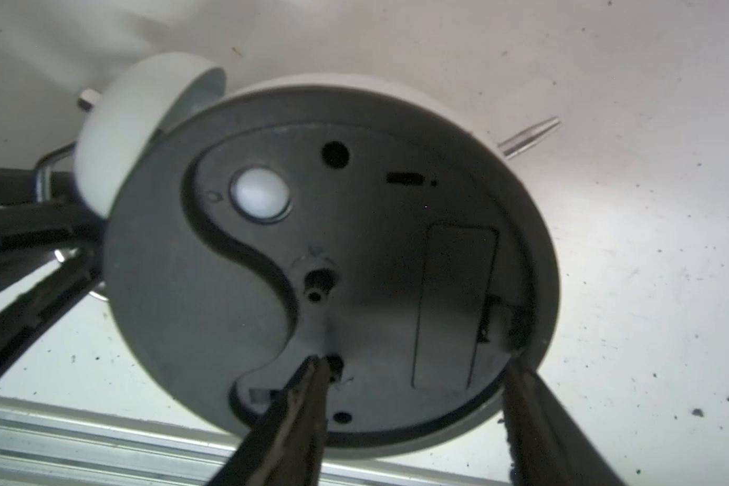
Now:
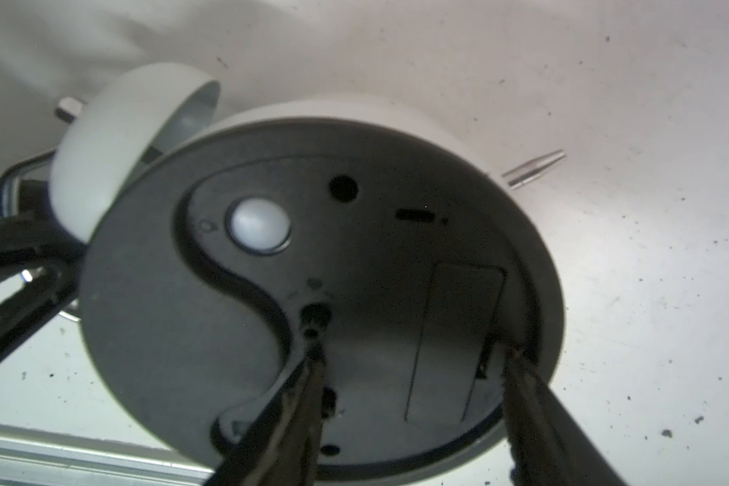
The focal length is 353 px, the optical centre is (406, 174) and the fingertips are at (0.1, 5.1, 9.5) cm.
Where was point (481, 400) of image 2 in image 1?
[485, 364]
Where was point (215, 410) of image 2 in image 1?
[231, 375]
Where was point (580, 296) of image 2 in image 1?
[597, 269]
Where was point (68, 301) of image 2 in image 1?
[99, 280]
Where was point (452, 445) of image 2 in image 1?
[460, 411]
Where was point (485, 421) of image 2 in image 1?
[489, 386]
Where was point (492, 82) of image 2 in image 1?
[495, 55]
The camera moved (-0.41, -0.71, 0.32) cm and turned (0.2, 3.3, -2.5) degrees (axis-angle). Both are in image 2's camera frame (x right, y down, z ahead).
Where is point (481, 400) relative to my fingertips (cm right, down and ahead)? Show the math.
Match in image 1: (485, 364)
Lens distortion: small
Corrected for the turn = (485, 364) rotated by (-0.2, -3.3, 2.5) degrees = (456, 366)
Shift in y = 366 - 400 = -34 px
Pixels from centre = 366 - 174 = 192 px
Depth = (focal length * move down - pixels from centre * move ahead) / shift = (353 * (-0.71) - 192 * 0.32) / (-34) = (-250.63 - 61.44) / (-34) = -312.07 / (-34) = 9.2 cm
Right of the camera ≈ 2.0 cm
Down from the camera ≈ 5.5 cm
Offset = (right, down, depth) - fingertips = (2.0, 5.5, 9.2) - (0.1, 5.1, 9.5) = (1.9, 0.4, -0.3) cm
Between the fingers? yes
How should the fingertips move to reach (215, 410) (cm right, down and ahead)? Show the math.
Match in image 1: (231, 375)
Lens distortion: small
Corrected for the turn = (231, 375) rotated by (-0.2, -3.3, 2.5) degrees = (195, 375)
Shift in y = 375 - 410 = -35 px
Pixels from centre = 375 - 174 = 201 px
Depth = (focal length * move down - pixels from centre * move ahead) / shift = (353 * (-0.71) - 201 * 0.32) / (-35) = (-250.63 - 64.32) / (-35) = -314.95 / (-35) = 9.0 cm
Right of the camera ≈ -4.9 cm
Down from the camera ≈ 5.6 cm
Offset = (right, down, depth) - fingertips = (-4.9, 5.6, 9.0) - (0.1, 5.1, 9.5) = (-5.0, 0.5, -0.5) cm
Between the fingers? maybe
